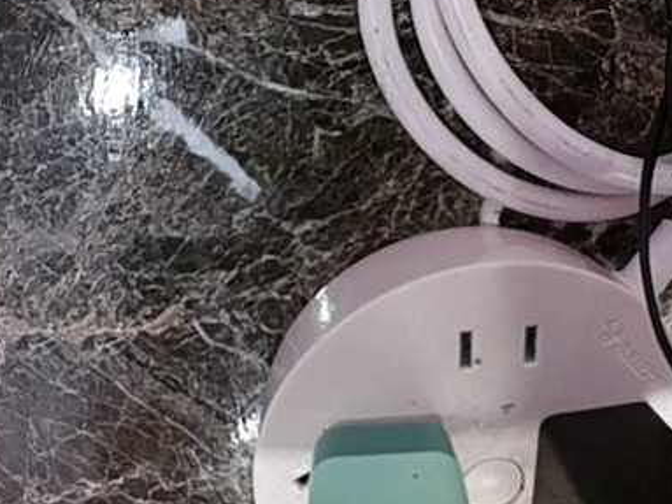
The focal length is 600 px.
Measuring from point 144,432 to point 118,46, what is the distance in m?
0.10

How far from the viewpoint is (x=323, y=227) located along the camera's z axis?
13.4cm

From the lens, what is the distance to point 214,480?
15.2cm

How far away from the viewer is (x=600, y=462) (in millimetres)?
95

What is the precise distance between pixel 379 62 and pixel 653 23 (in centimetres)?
6.7

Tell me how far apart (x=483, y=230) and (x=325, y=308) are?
0.127ft

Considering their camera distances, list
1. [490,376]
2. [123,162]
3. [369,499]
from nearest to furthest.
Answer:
[369,499]
[490,376]
[123,162]

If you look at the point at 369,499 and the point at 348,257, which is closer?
the point at 369,499

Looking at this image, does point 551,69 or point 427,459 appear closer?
point 427,459

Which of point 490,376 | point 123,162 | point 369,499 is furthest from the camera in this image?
point 123,162

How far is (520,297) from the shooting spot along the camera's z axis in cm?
10.7

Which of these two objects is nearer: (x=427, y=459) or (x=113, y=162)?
(x=427, y=459)

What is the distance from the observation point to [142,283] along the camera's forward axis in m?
0.14

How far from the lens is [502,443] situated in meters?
0.11

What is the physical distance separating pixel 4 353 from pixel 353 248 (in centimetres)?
9.8

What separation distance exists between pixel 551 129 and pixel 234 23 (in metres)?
0.07

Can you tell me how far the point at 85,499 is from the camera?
0.15 m

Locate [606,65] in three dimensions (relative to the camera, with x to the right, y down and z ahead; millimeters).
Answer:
(62, -43, 124)

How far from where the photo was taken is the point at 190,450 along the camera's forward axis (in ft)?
0.49

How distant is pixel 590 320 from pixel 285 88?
7.9 cm

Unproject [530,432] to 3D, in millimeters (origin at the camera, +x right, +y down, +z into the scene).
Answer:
(38, 36, 113)

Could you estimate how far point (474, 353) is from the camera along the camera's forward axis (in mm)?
110

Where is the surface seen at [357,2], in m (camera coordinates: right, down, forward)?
(0.004, -0.053, 0.122)
